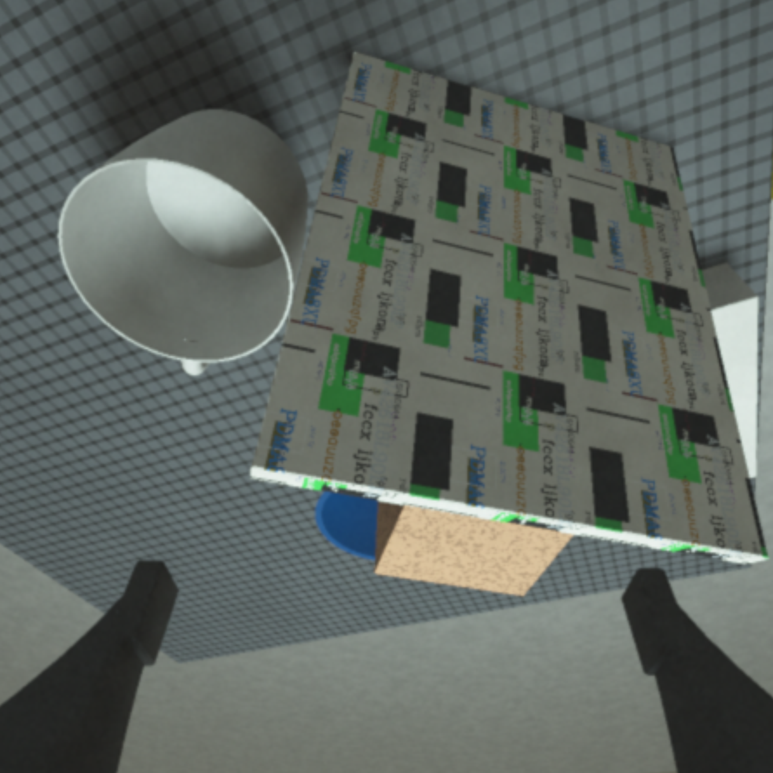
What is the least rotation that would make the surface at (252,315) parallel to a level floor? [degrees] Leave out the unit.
87
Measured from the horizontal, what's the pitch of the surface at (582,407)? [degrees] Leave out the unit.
70
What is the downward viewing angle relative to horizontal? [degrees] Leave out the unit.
49
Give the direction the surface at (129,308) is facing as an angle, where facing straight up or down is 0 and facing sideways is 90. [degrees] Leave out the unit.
88
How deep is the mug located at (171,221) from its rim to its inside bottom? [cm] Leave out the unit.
8.2
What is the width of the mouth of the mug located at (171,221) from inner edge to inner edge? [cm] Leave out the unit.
9.4
